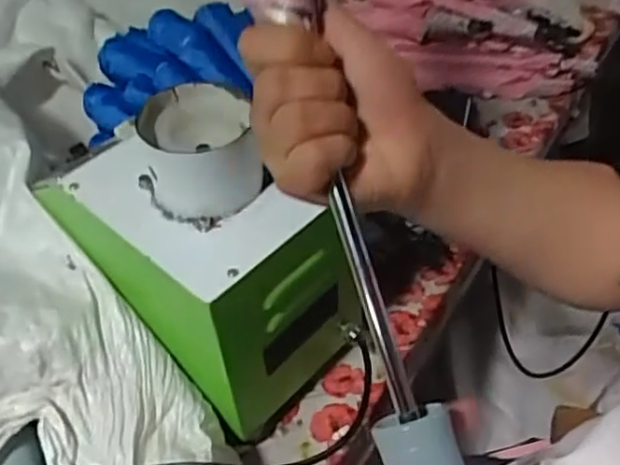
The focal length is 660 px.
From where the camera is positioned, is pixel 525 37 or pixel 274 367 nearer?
pixel 274 367

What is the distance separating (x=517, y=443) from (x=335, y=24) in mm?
887

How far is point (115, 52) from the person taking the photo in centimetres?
77.8

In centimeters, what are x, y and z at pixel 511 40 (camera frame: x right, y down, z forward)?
(28.3, -27.0, 92.2)

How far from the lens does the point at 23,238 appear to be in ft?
2.060

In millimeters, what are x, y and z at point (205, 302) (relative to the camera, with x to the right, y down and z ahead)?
(-71, 48, 452)

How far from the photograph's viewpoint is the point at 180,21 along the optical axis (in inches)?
30.57

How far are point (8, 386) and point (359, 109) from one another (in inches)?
16.26

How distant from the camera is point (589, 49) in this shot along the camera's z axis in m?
1.005

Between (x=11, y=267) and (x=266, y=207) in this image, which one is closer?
(x=266, y=207)

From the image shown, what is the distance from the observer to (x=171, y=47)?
768mm

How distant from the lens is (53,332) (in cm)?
54.8

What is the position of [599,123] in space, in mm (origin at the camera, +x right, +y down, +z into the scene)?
(805, -302, 1817)

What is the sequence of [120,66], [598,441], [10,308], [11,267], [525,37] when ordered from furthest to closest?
[525,37]
[120,66]
[11,267]
[10,308]
[598,441]

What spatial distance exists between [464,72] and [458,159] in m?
0.626

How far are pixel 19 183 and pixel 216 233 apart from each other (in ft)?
0.856

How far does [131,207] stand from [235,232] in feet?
0.279

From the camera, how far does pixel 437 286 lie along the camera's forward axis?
732 millimetres

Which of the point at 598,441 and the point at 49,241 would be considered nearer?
the point at 598,441

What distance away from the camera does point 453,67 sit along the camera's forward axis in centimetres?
94.0

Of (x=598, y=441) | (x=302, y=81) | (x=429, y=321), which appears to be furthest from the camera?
(x=429, y=321)

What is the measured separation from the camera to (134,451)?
528 mm

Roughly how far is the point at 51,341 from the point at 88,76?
58.7 centimetres
